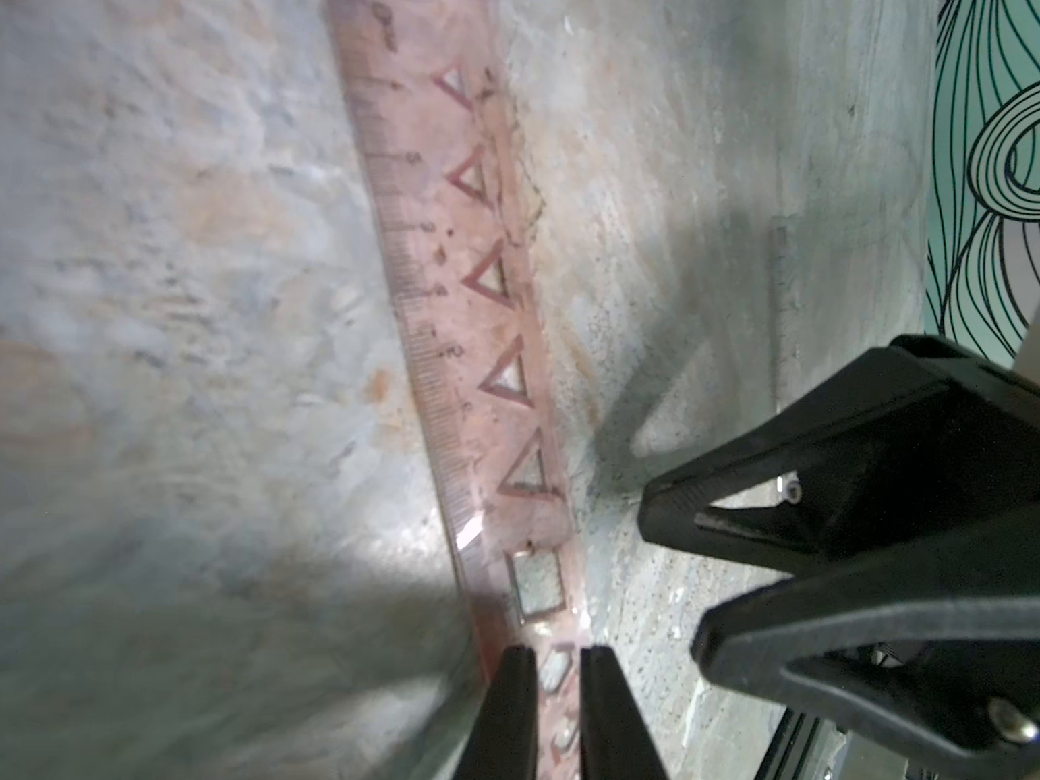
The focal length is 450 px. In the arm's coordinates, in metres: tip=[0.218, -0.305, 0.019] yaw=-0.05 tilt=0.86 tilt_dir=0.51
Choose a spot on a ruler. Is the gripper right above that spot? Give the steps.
Ruler: at (420, 63)
Going straight down, the gripper lands at: (522, 647)
Gap right in the image ≈ -0.026 m
Gap up in the image ≈ 0.106 m
Image right, in the arm's axes = (cos(yaw), sin(yaw)) = (cos(-0.05), sin(-0.05)) = (0.999, -0.050)
Image up, in the arm's axes = (-sin(yaw), cos(yaw)) = (0.050, 0.999)
Move = gap right * image right + gap up * image up = -0.026 * (0.999, -0.050) + 0.106 * (0.050, 0.999) = (-0.021, 0.107) m
New position = tip + move = (0.218, -0.305) + (-0.021, 0.107) = (0.197, -0.198) m
Length of the move = sqrt((-0.021)^2 + 0.107^2) = 0.109 m
Lined up (within 0.02 m)? 0.109 >= 0.02, so no
